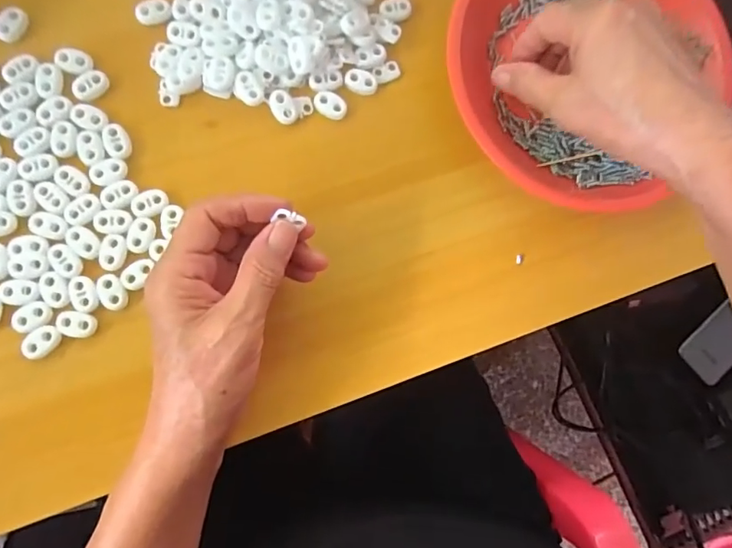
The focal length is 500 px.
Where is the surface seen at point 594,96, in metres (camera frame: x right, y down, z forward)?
(0.122, -0.095, 0.269)

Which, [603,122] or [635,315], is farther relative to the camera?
[635,315]

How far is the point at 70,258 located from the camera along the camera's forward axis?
0.296 meters

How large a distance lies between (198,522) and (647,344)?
47.1 cm

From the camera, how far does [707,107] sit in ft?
0.812

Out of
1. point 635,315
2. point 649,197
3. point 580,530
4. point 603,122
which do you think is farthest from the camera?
point 635,315

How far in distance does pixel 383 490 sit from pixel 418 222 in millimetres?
217

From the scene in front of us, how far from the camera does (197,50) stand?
31.2 cm

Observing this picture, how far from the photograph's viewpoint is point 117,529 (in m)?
0.251

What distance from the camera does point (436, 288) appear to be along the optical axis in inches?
13.22

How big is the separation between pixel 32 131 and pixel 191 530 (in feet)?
0.837

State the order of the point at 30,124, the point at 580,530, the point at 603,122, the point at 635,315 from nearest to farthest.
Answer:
the point at 603,122 → the point at 30,124 → the point at 580,530 → the point at 635,315

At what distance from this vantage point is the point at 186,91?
316mm

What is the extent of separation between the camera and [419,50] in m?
0.344

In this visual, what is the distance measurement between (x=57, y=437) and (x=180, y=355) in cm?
13.2

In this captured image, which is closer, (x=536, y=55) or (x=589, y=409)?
(x=536, y=55)

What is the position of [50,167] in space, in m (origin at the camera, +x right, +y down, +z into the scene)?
(-0.193, -0.065, 0.300)

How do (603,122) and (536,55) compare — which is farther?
(536,55)

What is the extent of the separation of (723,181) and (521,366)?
0.675 metres

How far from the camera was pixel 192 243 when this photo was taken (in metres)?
0.248

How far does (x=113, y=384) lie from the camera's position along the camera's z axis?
0.311m

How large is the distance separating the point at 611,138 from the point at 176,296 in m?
0.243

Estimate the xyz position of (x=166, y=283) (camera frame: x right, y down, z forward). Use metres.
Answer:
(-0.098, 0.005, 0.244)
